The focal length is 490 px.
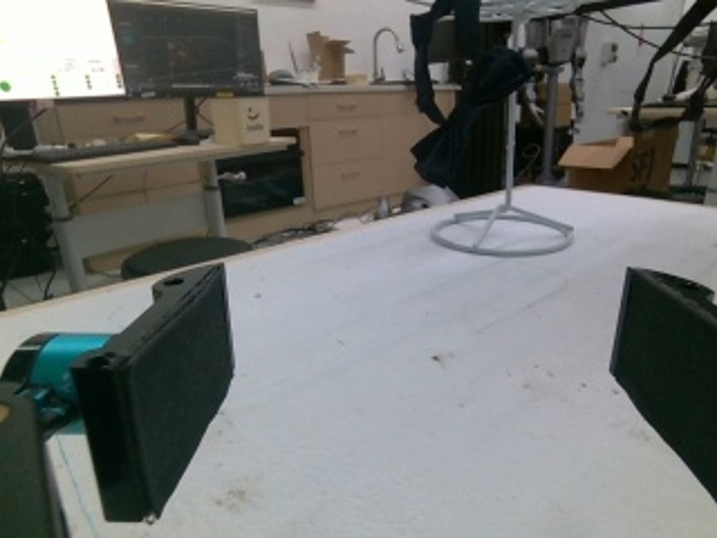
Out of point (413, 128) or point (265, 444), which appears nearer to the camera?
point (265, 444)

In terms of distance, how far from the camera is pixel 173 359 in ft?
0.252

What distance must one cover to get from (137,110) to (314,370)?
2.444 m

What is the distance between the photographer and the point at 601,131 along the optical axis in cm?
368.6

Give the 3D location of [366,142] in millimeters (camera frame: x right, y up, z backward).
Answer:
(52, 810, -3115)

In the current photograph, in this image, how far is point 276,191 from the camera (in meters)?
2.902

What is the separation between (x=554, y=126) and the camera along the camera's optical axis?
333.0cm

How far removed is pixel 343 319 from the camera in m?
0.318

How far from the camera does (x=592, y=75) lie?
3686mm

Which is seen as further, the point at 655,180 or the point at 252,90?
the point at 655,180

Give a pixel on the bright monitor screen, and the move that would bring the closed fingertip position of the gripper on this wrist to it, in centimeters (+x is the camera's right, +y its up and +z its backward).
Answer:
(5, 45), offset (-98.4, 62.1, -124.8)

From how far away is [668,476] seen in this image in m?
0.176

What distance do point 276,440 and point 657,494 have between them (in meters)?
0.147

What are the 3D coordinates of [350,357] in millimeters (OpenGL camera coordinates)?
(-4, -49, -271)

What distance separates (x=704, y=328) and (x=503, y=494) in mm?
125

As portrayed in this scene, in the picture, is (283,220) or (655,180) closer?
(655,180)

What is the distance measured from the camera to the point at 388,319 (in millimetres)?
314

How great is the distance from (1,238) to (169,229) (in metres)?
0.843
